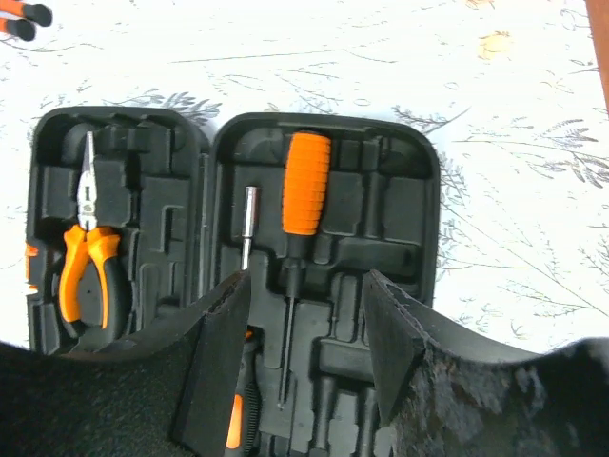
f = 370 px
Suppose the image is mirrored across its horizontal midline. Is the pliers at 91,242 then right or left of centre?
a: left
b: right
a

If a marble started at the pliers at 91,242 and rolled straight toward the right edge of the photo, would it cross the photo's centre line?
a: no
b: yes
b

